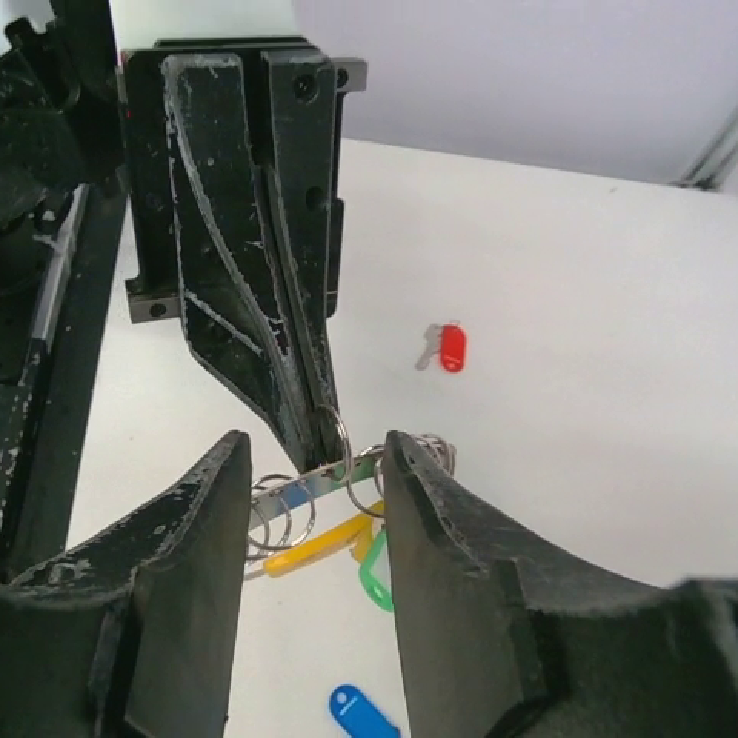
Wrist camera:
Q: After exchanging the positions of the blue key at pixel x=348, y=700 and the red key at pixel x=451, y=334, would the camera see the red key at pixel x=451, y=334 as the nearer of the two?
A: yes
Q: Would the camera flash's light be weaker by the time it reached the blue key at pixel x=348, y=700 than at the red key at pixel x=451, y=334?
A: no
